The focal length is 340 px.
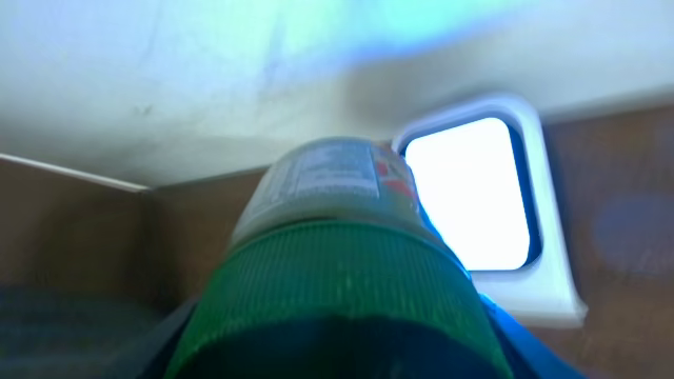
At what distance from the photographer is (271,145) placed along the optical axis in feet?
1.302

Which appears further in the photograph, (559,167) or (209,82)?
(209,82)

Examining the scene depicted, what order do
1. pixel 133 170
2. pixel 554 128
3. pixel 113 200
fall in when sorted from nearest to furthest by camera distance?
1. pixel 554 128
2. pixel 133 170
3. pixel 113 200

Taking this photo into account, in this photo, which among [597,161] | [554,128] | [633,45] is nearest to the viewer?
[633,45]

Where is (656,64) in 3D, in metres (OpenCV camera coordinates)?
(0.177, -0.068, 0.186)

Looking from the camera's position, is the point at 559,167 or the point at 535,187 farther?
the point at 559,167

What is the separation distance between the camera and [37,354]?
37.0 cm

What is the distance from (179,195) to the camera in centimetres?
64.8

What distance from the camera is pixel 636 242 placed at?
0.200 meters

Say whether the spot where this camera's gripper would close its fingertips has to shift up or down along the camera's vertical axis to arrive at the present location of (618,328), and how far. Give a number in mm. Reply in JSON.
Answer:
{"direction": "down", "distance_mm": 46}

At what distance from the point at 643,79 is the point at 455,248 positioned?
0.147m

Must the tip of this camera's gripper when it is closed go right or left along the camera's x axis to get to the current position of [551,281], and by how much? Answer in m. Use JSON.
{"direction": "right", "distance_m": 0.111}

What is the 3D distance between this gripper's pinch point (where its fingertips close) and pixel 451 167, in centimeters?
14.1

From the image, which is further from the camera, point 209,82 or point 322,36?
point 209,82

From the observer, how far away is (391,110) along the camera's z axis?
27.6 centimetres

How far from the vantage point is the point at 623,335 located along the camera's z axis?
19.2cm

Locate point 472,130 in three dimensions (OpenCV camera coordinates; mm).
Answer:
(80, -34, 198)

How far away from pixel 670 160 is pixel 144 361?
0.276 metres

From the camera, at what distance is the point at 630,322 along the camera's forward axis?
0.192 m

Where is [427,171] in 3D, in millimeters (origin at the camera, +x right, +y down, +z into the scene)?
(59, -11, 216)

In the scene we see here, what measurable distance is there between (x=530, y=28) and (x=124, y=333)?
0.546 meters

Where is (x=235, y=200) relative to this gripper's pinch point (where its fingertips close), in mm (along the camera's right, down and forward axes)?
(-147, -17, 415)

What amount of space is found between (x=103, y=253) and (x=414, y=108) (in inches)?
28.13

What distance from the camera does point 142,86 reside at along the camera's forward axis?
1.005ft

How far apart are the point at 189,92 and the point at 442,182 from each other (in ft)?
0.756

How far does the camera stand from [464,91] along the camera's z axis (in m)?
0.237

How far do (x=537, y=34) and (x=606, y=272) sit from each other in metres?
0.146
